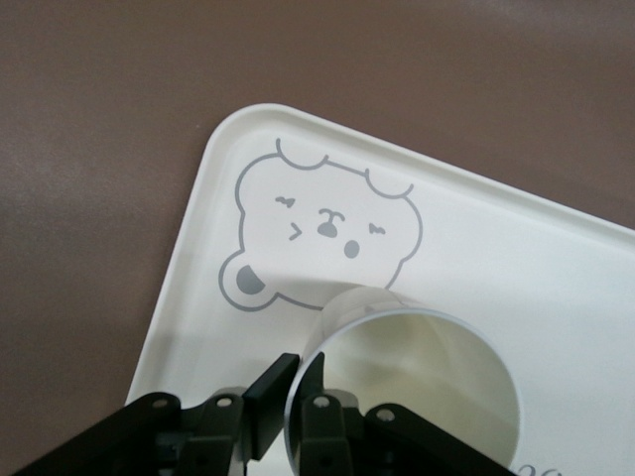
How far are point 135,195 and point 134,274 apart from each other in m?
0.04

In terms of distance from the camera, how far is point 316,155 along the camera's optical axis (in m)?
0.20

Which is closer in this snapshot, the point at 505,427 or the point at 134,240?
the point at 505,427

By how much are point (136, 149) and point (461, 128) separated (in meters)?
0.18

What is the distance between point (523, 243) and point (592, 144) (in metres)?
0.08

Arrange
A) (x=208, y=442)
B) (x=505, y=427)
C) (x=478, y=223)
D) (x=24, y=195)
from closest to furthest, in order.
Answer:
(x=208, y=442), (x=505, y=427), (x=24, y=195), (x=478, y=223)

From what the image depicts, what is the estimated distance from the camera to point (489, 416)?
14.8 centimetres

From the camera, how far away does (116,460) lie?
3.64 inches

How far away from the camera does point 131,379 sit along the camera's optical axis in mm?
190

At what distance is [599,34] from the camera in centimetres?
23.8

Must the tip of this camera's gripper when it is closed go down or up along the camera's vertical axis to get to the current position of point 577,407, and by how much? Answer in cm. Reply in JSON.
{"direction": "down", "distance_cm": 3.6}

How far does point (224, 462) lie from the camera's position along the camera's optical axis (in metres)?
0.09

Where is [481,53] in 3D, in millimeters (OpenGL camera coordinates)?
(95, 111, -224)

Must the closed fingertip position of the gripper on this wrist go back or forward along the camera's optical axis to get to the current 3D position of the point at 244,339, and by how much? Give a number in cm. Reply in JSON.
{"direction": "forward", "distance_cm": 3.1}

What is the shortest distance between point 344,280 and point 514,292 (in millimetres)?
101

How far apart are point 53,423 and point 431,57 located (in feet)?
0.90

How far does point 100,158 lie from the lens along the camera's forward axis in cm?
18.9

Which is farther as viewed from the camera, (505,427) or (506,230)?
(506,230)

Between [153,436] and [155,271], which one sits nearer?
[153,436]

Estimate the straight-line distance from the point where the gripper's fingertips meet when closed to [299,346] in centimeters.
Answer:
3.7

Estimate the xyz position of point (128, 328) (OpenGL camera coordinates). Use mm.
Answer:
(-95, -43, -190)

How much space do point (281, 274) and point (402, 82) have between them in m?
0.13

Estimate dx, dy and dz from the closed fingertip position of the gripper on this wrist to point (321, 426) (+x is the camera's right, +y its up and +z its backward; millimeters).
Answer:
(11, 12, 61)

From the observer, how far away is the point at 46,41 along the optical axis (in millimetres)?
187

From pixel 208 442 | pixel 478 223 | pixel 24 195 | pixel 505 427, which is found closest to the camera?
pixel 208 442

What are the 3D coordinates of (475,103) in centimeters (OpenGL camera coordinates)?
(9.0, 8.1, -22.3)

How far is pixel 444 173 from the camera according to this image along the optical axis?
8.32 inches
